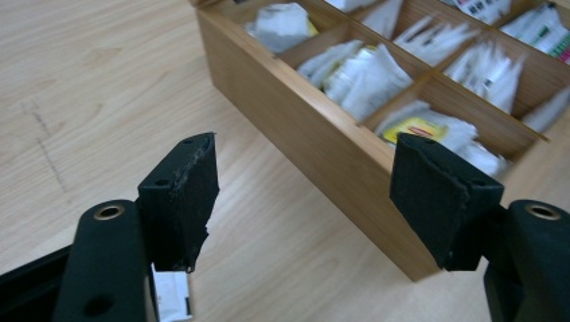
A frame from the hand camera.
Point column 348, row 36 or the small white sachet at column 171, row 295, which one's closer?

The small white sachet at column 171, row 295.

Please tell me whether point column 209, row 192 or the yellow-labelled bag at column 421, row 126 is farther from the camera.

The yellow-labelled bag at column 421, row 126.

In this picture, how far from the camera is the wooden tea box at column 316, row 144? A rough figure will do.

~18 cm.

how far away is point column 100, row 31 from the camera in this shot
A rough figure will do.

~31 cm.

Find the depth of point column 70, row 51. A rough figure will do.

~29 cm.

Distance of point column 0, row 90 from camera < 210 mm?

Nope.

